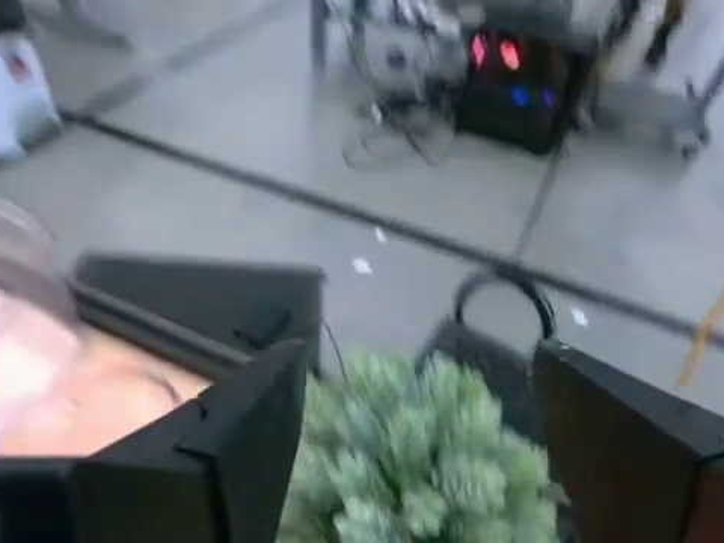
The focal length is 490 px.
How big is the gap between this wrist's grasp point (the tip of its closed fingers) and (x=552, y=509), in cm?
16.9

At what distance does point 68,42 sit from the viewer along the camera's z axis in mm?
2671

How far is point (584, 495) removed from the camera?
8.2 centimetres

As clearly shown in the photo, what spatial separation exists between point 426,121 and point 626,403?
7.773 ft

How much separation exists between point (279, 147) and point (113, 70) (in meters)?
1.106

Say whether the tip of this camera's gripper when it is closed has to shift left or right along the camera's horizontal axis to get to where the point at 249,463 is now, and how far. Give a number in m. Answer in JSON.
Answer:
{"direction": "left", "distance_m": 0.028}

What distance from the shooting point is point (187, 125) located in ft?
7.146

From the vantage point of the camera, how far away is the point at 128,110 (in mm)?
2235

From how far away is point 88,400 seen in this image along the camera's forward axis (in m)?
0.349

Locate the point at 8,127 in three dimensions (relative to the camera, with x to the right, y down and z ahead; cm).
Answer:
(-133.0, -54.2, 183.6)

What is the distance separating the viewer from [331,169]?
2.018 meters

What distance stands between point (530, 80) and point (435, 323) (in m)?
1.214

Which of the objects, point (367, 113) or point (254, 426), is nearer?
point (254, 426)

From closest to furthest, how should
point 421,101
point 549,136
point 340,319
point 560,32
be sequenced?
point 340,319 < point 560,32 < point 549,136 < point 421,101

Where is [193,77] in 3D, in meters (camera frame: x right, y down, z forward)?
(-0.857, -0.988, 2.489)

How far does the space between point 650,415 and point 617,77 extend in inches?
116.17

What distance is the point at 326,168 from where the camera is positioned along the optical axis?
2.016m

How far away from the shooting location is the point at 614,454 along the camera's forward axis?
73 mm

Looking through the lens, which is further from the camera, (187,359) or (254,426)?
(187,359)

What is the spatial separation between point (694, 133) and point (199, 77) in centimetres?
242.4

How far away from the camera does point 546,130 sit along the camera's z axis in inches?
83.90

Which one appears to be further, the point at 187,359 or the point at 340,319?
the point at 340,319

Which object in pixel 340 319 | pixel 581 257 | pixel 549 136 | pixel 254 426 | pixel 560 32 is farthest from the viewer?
pixel 549 136

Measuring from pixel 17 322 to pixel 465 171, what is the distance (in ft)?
6.185

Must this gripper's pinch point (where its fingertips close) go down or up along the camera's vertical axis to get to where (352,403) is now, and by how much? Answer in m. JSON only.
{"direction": "down", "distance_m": 0.041}

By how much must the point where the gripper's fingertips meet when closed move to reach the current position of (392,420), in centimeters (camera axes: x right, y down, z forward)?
(0.2, 4.9, 11.3)

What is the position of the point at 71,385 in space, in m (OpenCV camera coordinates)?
(-0.213, 0.083, 0.357)
